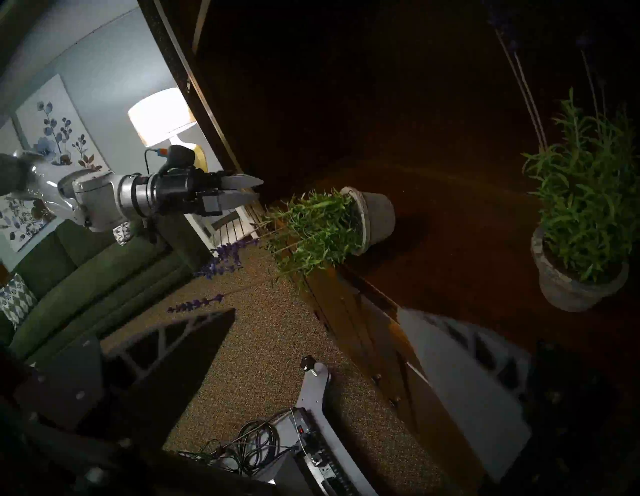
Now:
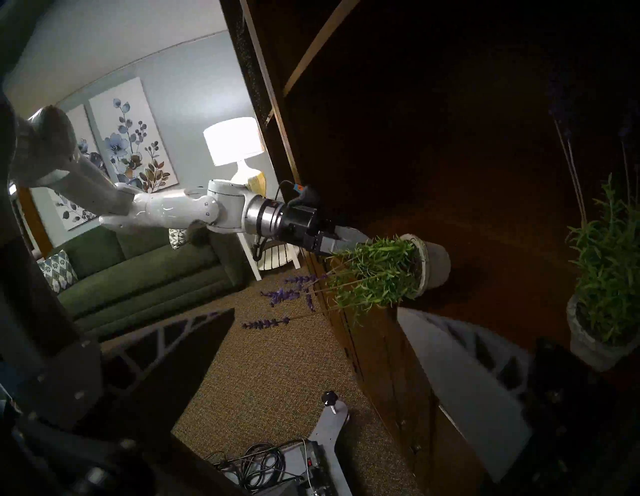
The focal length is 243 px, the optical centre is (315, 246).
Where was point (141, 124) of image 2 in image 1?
[65, 121]
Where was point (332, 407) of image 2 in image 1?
[312, 370]
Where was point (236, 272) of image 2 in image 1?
[193, 257]
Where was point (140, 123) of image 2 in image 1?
[64, 120]
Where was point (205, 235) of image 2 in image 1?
[150, 226]
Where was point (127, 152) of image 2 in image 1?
[56, 153]
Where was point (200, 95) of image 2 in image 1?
[120, 76]
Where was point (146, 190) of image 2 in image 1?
hidden
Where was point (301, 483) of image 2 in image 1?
[297, 453]
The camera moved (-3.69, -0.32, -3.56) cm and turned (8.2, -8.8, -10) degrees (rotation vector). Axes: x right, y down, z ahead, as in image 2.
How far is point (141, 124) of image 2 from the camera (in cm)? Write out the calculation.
Match in image 1: (65, 121)
Lens distortion: too large to triangulate
Estimated depth: about 227.0 cm
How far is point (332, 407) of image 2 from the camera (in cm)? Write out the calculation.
Match in image 1: (312, 370)
Lens distortion: too large to triangulate
Estimated depth: about 87.8 cm
